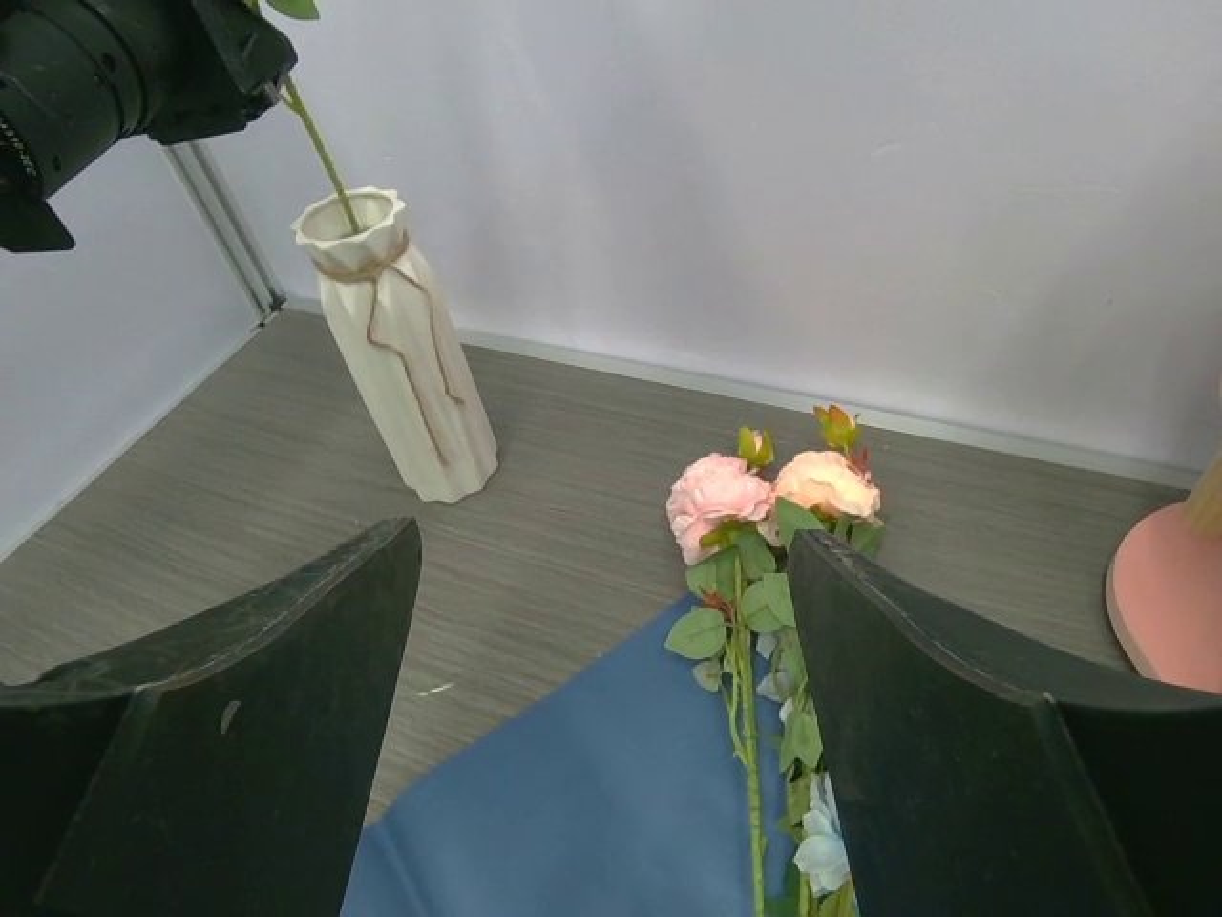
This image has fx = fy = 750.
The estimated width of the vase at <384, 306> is 75 mm.
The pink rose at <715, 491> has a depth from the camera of 486 mm.
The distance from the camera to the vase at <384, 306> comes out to 472 mm.
